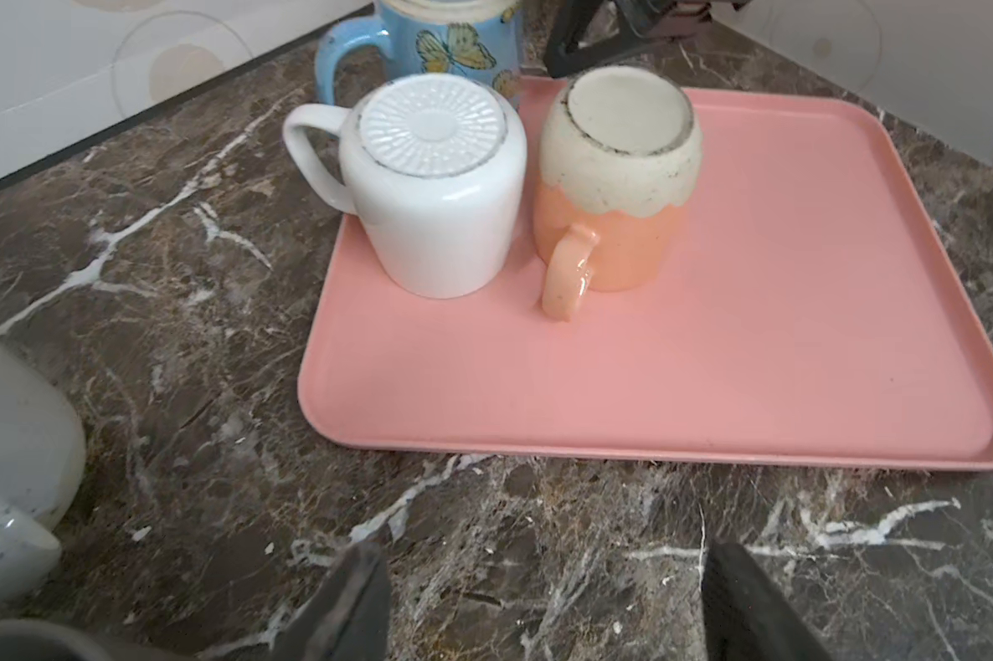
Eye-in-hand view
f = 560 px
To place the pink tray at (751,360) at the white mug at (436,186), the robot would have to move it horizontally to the left in the image.
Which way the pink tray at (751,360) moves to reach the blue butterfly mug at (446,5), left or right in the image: left.
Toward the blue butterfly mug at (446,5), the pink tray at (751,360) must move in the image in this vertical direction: up.
